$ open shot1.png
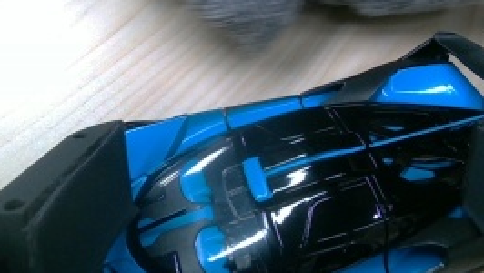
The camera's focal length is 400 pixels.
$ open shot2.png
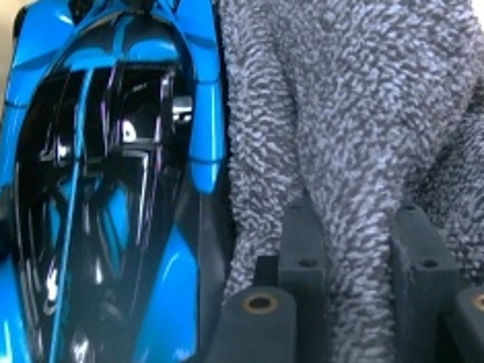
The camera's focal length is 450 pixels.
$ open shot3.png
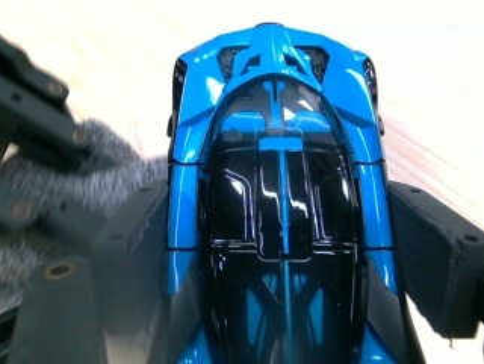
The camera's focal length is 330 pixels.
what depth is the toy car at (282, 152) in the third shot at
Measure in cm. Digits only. 8.2
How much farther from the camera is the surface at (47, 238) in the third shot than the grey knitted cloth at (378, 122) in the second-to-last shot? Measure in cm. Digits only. 3.1
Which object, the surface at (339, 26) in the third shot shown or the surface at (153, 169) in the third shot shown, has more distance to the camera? surface at (339, 26) in the third shot shown
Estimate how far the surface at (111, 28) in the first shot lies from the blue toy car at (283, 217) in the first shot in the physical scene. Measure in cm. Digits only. 12.6
